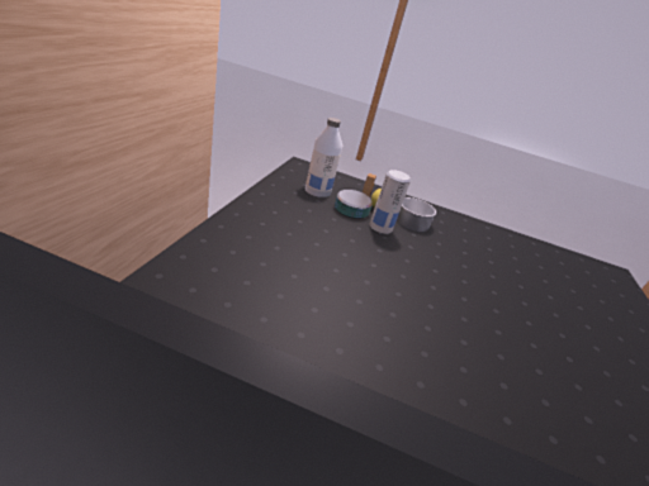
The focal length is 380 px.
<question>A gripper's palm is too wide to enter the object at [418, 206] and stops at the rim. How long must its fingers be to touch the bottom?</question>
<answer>About 0.04 m.</answer>
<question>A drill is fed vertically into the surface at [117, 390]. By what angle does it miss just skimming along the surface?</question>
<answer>About 0 deg.</answer>
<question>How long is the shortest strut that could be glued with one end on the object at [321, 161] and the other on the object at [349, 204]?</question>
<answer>About 0.03 m.</answer>
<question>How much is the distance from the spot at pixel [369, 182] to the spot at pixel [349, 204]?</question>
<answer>About 0.10 m.</answer>
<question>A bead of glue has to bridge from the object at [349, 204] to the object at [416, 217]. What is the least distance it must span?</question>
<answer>About 0.07 m.</answer>
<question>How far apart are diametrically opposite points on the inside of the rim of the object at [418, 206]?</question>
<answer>About 0.08 m.</answer>
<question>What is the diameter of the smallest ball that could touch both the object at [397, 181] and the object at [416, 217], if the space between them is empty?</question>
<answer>About 0.04 m.</answer>
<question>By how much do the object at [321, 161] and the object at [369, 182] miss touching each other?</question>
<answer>About 0.07 m.</answer>
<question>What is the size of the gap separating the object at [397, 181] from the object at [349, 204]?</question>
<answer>About 0.02 m.</answer>
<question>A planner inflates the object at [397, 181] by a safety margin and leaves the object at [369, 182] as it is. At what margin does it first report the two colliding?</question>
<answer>About 0.08 m.</answer>
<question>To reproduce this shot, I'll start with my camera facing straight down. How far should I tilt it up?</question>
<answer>About 58 deg.</answer>
